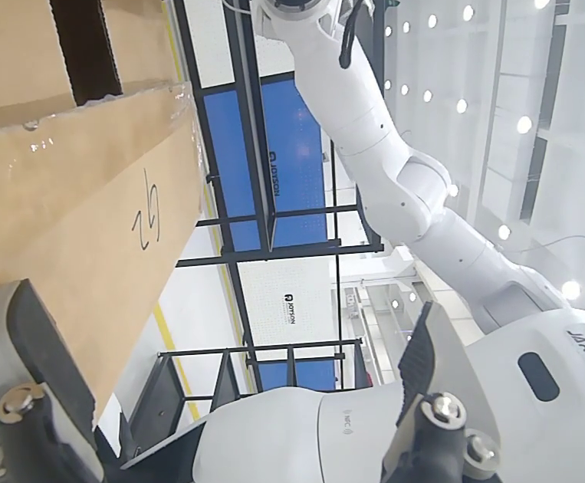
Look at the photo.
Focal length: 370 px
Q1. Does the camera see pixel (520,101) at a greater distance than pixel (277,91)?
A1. yes

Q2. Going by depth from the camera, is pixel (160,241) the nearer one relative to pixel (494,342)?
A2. yes

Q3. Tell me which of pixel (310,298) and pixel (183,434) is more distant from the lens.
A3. pixel (310,298)

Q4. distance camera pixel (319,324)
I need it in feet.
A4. 12.4 feet

